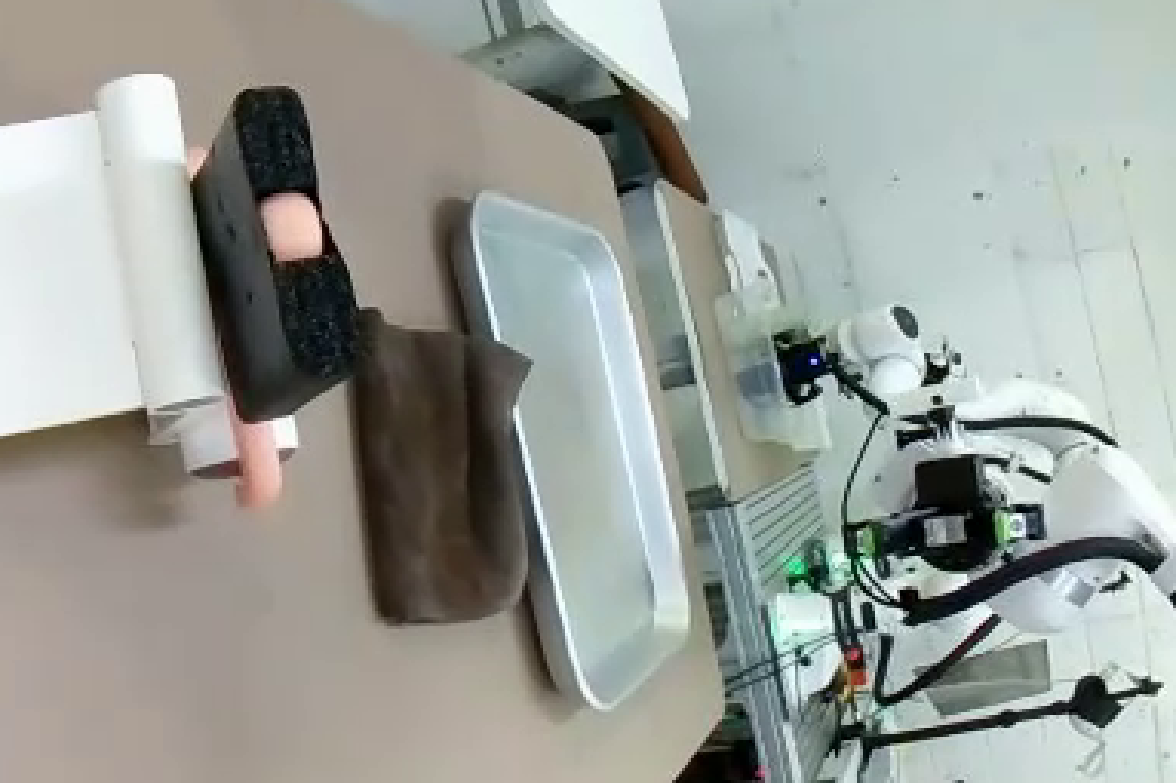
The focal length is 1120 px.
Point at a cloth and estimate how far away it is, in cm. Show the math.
Position in the image: (434, 388)
Opposite edges: (438, 622), (442, 333)
Span in pixels = √((442 - 438)² + (622 - 333)²) = 289 px
True span ≈ 16.7 cm
Distance = focal length · true span / span in pixels = 1120 · 16.7 / 289 = 64.7 cm
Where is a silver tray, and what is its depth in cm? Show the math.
Position in the image: (538, 271)
Opposite edges: (523, 204), (635, 689)
Span in pixels = √((635 - 523)² + (689 - 204)²) = 498 px
True span ≈ 36.1 cm
Distance = focal length · true span / span in pixels = 1120 · 36.1 / 498 = 81.2 cm
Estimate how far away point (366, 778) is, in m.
0.516
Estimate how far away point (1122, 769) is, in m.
3.132
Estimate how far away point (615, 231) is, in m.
1.070
